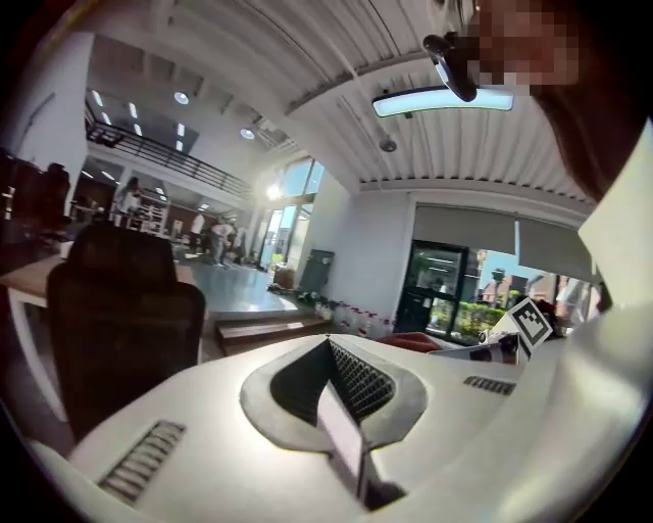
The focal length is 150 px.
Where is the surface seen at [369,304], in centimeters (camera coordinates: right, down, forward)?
(72.3, 75.5, 264.8)

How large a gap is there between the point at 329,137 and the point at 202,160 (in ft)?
21.374

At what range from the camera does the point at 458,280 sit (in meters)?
2.076

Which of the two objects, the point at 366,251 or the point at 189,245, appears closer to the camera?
the point at 366,251

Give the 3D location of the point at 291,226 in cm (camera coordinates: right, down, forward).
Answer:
(-128.8, -123.6, 502.5)

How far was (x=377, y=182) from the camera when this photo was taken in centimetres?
288.1

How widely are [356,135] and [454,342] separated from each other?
11.671 feet

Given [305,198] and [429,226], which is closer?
[429,226]

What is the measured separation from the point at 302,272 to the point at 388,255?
204.4cm

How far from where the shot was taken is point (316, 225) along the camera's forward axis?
3802 millimetres

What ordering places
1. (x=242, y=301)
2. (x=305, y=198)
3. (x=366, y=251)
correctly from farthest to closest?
(x=305, y=198), (x=366, y=251), (x=242, y=301)

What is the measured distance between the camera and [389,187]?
2707 millimetres

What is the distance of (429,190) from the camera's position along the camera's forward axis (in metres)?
2.289

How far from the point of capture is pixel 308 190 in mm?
4778

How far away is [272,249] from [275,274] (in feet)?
5.339

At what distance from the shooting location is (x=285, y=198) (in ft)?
18.135

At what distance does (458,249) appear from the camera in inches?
83.56

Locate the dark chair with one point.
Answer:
[122, 328]
